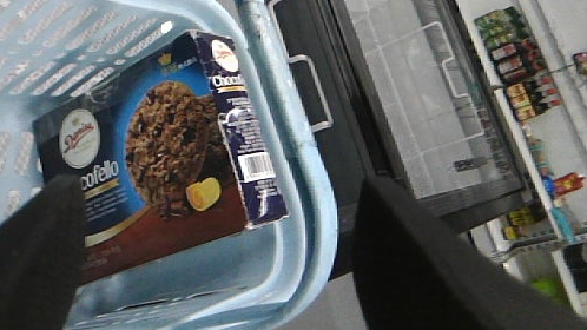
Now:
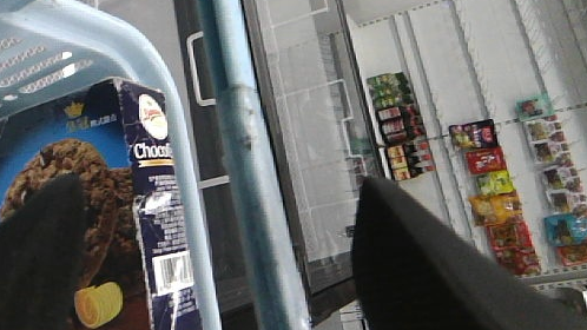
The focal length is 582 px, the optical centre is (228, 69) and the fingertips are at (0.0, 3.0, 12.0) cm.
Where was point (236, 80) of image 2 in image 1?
out of view
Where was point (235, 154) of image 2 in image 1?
[255, 41]
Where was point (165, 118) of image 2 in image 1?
[235, 56]
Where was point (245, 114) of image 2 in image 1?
[255, 17]
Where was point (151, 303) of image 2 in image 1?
[241, 187]
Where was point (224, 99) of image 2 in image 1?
[241, 10]
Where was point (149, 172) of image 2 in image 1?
[226, 96]
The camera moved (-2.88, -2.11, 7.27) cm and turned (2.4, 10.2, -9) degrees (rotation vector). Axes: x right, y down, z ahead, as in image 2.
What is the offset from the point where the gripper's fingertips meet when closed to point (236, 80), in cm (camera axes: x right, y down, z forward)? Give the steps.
Same point in image 1: out of view, so can't triangulate
Estimated depth ≈ 13.4 cm
Right of the camera = (x - centre x) × depth / focal length = (236 - 228) × 13.4 / 582 = 0.2 cm
Down from the camera = (y - centre y) × depth / focal length = (80 - 69) × 13.4 / 582 = 0.3 cm
From the fingertips = (right, down, depth) - fingertips = (0.2, 0.3, 13.4) - (0.0, 3.0, 12.0) = (0.2, -2.7, 1.4) cm
Is that point where the fingertips would close? no
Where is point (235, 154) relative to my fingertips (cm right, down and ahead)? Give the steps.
Same point in image 1: (255, 41)
Lens distortion: small
Corrected for the turn = (255, 41) rotated by (-2.4, -10.2, 9) degrees = (154, 62)
Disparity in y = 62 - 154 = -92 px
Pixels from centre = 62 - 69 = -7 px
Depth = (focal length × move down - pixels from centre × move ahead) / disparity = (582 × (-2.11) - (-7) × 7.27) / (-92) = (-1228.02 - (-50.89)) / (-92) = -1177.13 / (-92) = 12.8 cm
Right of the camera = (x - centre x) × depth / focal length = (235 - 228) × 12.8 / 582 = 0.2 cm
Down from the camera = (y - centre y) × depth / focal length = (154 - 69) × 12.8 / 582 = 1.9 cm
From the fingertips = (right, down, depth) - fingertips = (0.2, 1.9, 12.8) - (0.0, 3.0, 12.0) = (0.2, -1.1, 0.8) cm
Is that point where the fingertips would close? maybe
